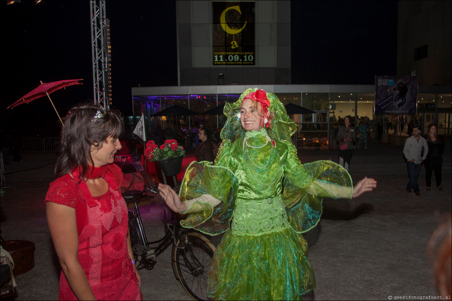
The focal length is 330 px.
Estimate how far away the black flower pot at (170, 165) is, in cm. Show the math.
Edge pixels: (157, 162), (183, 156)
Physical size ≈ 33.9 cm
Size in the image = √((183 - 157)² + (162 - 156)²) = 27 px
Distance = focal length · physical size / size in the image = 330 · 33.9 / 27 = 414.3 cm
